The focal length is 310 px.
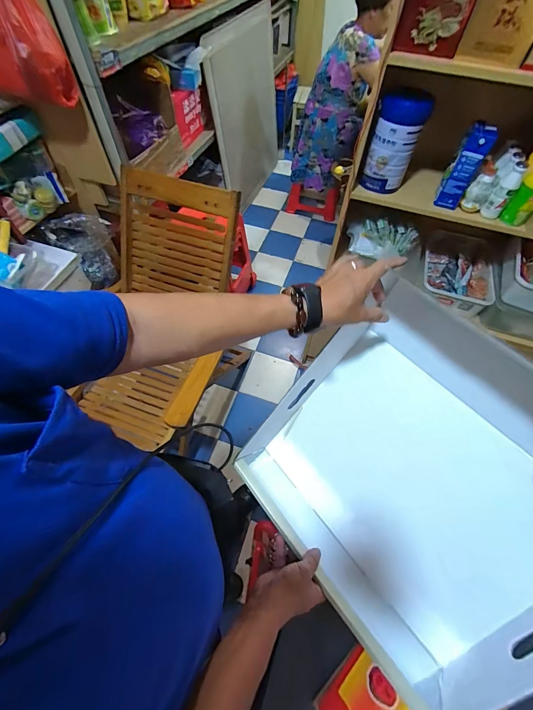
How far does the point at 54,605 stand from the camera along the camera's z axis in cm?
19.7

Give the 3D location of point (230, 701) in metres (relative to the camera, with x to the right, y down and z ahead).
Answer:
(-0.037, 0.350, 0.332)

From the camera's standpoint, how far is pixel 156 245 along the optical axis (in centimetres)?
113.9

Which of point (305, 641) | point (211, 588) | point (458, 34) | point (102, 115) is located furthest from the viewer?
point (102, 115)

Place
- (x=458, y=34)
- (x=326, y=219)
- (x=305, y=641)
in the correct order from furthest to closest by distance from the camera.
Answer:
(x=326, y=219), (x=458, y=34), (x=305, y=641)

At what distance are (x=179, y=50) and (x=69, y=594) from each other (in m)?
1.97

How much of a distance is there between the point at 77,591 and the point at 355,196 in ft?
3.40

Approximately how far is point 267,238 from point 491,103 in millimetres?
1334

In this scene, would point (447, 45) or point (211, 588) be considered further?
point (447, 45)

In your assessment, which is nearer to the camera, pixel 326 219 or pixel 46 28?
pixel 46 28

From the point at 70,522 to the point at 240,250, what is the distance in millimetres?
1479

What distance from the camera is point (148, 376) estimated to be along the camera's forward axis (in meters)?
1.24

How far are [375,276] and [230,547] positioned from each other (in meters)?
1.18

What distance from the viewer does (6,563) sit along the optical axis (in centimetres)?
18.3

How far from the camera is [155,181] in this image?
102.7 centimetres

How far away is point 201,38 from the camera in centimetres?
128.5

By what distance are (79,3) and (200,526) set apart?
4.475 ft

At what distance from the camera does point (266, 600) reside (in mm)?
412

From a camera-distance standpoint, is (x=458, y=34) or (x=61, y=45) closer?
(x=458, y=34)

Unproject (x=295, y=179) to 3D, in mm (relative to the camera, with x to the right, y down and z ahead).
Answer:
(195, -1190, 1998)

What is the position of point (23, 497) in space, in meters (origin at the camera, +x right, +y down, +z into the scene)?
(-0.157, 0.091, 0.204)

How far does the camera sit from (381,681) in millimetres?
470

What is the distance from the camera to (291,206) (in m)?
2.16
